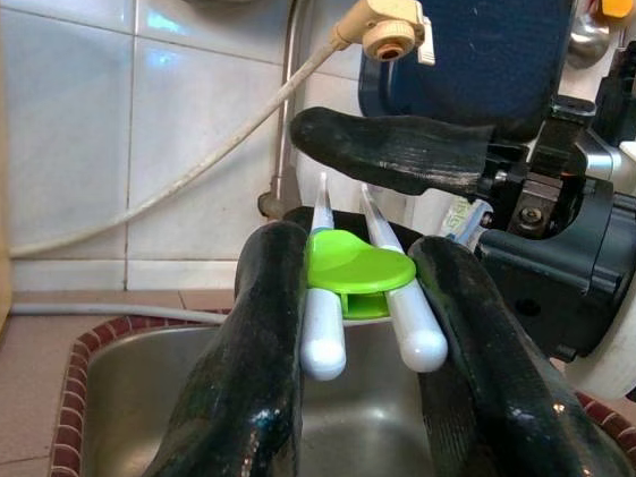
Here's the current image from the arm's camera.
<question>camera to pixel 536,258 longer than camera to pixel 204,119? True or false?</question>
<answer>False</answer>
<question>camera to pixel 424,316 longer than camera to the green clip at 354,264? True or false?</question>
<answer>False</answer>
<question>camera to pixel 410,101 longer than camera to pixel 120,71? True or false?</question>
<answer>True</answer>
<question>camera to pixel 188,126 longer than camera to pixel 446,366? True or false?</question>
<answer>True</answer>
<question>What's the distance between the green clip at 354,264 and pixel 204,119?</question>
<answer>Around 460 mm</answer>
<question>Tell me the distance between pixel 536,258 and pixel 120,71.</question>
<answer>Around 473 mm</answer>
